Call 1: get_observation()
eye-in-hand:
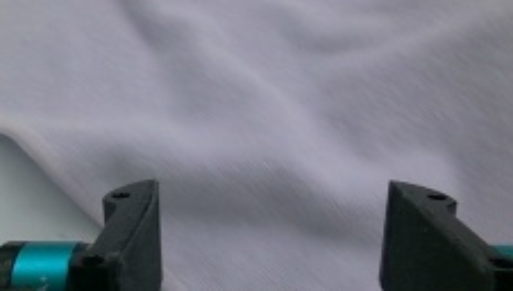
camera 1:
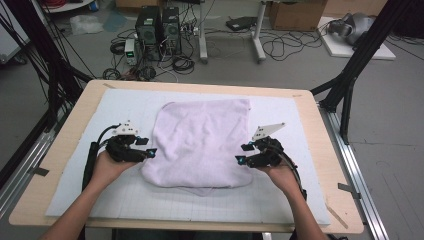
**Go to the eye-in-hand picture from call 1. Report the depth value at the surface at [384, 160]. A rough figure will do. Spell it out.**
Nineteen centimetres

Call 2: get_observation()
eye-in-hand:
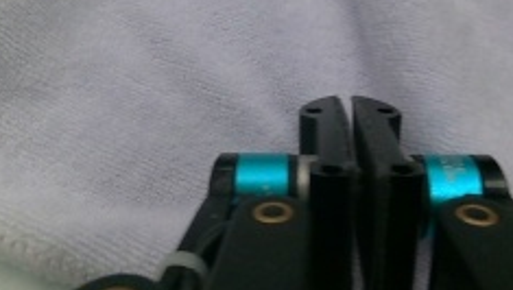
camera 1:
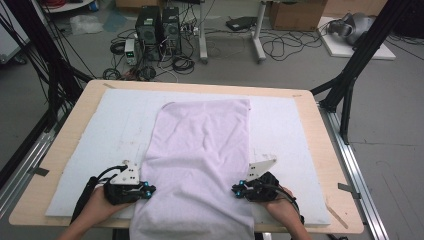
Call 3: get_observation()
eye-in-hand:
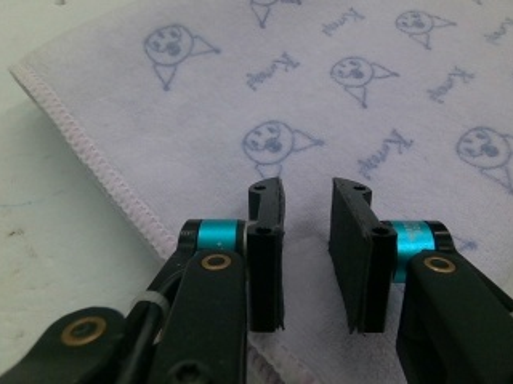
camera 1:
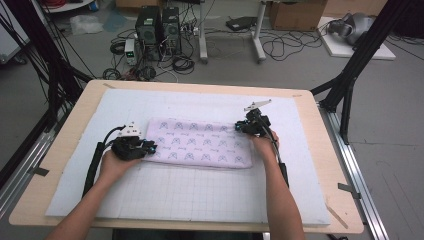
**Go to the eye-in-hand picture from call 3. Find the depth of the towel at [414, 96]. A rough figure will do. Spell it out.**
Fourteen centimetres

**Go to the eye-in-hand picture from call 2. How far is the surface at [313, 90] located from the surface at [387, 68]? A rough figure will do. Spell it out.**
Two centimetres

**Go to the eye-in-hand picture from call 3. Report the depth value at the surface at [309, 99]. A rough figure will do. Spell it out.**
Fourteen centimetres

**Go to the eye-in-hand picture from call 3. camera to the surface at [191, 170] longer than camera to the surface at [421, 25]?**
No

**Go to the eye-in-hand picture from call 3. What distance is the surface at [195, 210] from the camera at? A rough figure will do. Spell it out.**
Ten centimetres

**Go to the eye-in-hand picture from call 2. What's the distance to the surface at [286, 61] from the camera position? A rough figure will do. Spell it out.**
Twelve centimetres

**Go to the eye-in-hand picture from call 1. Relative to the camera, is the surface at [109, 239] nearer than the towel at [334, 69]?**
Yes

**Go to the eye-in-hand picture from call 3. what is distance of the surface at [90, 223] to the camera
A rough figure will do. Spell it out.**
Thirteen centimetres

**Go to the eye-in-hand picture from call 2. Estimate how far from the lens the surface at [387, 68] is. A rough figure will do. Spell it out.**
Eleven centimetres

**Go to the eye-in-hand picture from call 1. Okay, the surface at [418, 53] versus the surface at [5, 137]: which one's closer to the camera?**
The surface at [5, 137]

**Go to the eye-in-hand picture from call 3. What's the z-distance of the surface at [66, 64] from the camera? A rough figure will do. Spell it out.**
Fourteen centimetres

